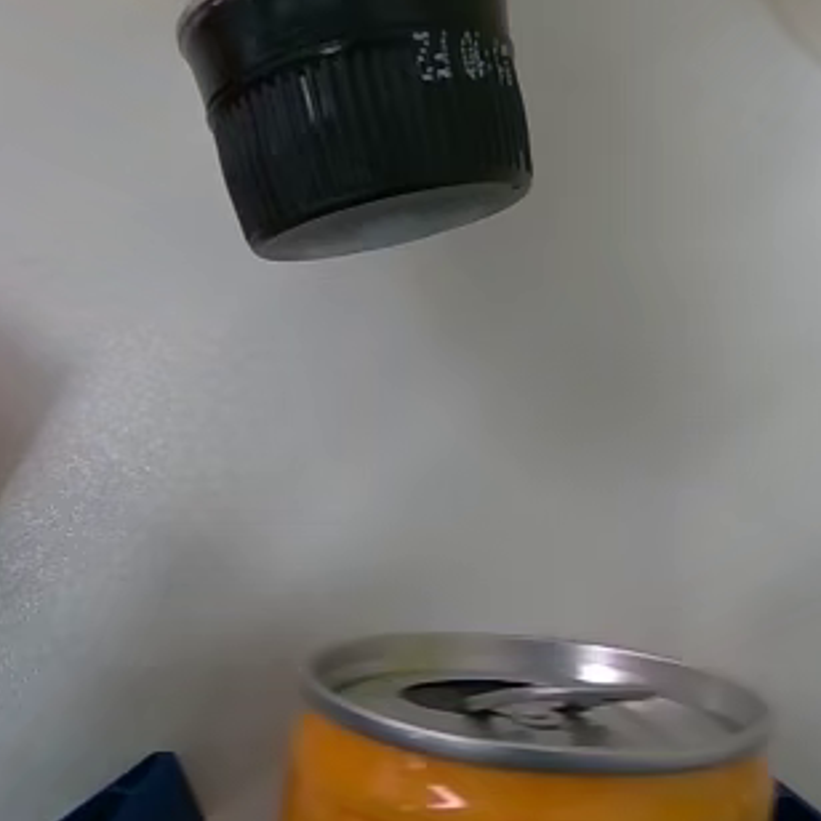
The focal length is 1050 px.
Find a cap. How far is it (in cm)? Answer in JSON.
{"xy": [361, 97], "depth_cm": 9.3}
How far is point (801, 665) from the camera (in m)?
0.15
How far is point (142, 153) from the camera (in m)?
0.13
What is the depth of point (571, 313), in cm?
14.3
